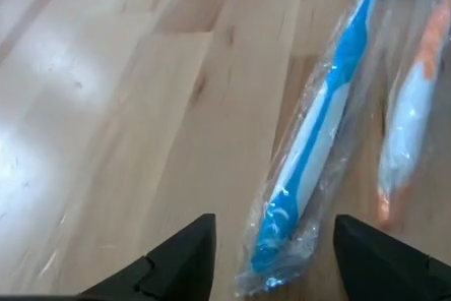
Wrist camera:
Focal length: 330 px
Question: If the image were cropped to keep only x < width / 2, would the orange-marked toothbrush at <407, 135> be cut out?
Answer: yes

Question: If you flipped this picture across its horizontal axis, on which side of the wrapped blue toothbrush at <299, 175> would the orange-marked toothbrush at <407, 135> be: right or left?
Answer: right

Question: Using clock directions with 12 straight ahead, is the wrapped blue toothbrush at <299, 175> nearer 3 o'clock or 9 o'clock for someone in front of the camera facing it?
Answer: 9 o'clock

